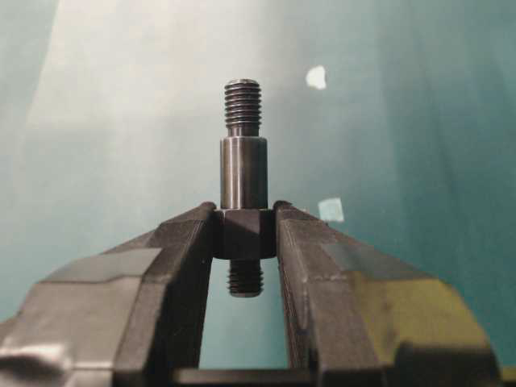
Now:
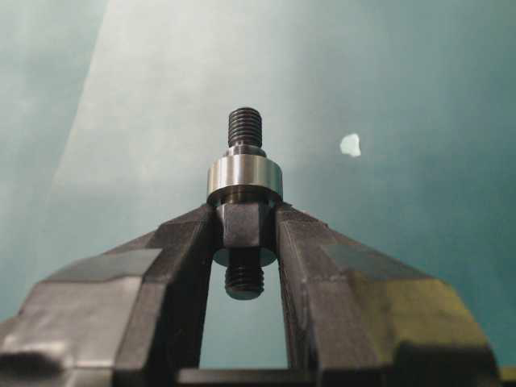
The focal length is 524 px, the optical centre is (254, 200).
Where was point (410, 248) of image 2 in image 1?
[371, 175]
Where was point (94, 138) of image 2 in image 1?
[66, 75]
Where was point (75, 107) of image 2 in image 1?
[45, 45]
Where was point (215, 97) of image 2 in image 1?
[184, 32]
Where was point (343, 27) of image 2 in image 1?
out of view
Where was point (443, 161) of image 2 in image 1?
[405, 92]
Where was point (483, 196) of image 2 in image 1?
[441, 124]
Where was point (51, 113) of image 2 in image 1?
[21, 51]
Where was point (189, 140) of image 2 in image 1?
[160, 76]
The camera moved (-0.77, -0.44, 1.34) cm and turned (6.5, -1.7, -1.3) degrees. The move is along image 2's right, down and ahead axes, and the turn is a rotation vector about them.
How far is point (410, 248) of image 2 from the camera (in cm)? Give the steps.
Match in image 1: (371, 175)
Lens distortion: small
With the camera's turn undone = (371, 175) rotated by (-6.5, 1.7, 1.3) degrees = (387, 237)
Parallax in x = 387 - 410 = -23 px
Pixels from centre = 387 - 254 = 133 px
Depth = (focal length × move right - pixels from centre × move ahead) / parallax = (524 × (-0.77) - 133 × 1.34) / (-23) = (-403.48 - 178.22) / (-23) = -581.7 / (-23) = 25.3 cm
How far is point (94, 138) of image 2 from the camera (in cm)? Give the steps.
Match in image 1: (66, 75)
Lens distortion: small
With the camera's turn undone = (66, 75) rotated by (-6.5, 1.7, 1.3) degrees = (89, 133)
Parallax in x = 89 - 94 = -5 px, too small to triangulate
Estimated depth ≈ 31.4 cm
